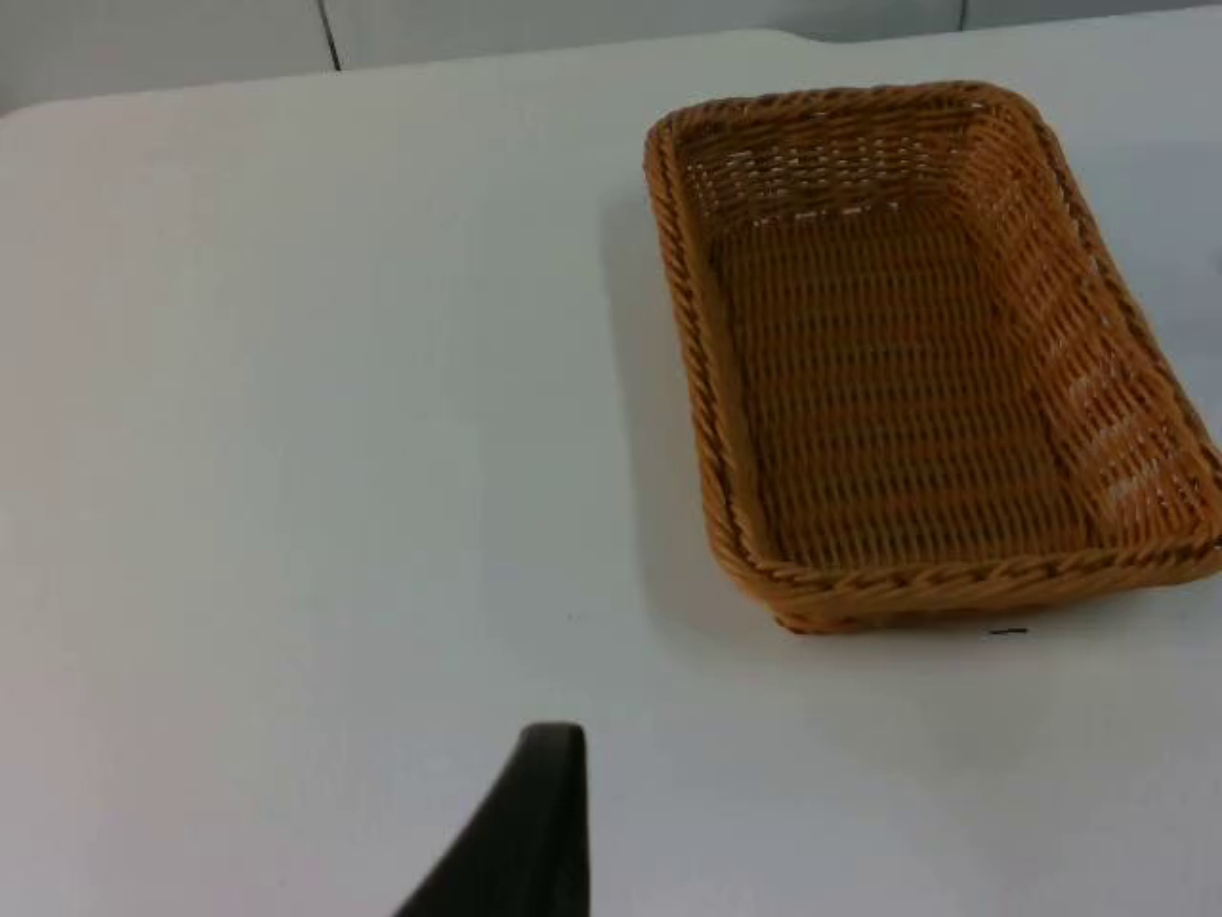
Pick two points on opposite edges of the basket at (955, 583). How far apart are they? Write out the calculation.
Physical span ≈ 19.0 cm
Edge pixels: (687, 388), (1138, 308)
Span in pixels = √((1138 - 687)² + (388 - 308)²) = 458 px
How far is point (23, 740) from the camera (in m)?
0.44
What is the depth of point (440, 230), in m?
0.63
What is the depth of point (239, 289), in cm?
60.3
